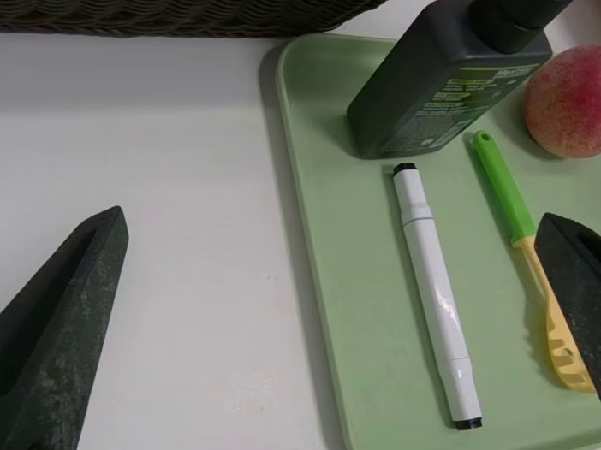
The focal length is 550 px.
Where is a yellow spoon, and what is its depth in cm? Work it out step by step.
Position in the image: (487, 148)
Edge pixels: (483, 132), (578, 390)
Span in the image = sqrt((578 - 483)^2 + (390 - 132)^2) = 275 px
Real span ≈ 17.1 cm
Distance from the camera = focal length * real span / span in the image = 550 * 17.1 / 275 = 34.2 cm
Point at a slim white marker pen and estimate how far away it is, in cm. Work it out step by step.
Position in the image: (419, 225)
Edge pixels: (403, 164), (470, 428)
Span in the image = sqrt((470 - 403)^2 + (428 - 164)^2) = 272 px
Real span ≈ 15.2 cm
Distance from the camera = focal length * real span / span in the image = 550 * 15.2 / 272 = 30.7 cm
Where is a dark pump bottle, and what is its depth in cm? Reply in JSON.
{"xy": [472, 47], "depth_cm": 24.8}
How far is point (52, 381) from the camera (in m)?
0.082
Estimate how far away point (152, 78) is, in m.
0.310
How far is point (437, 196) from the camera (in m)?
0.346
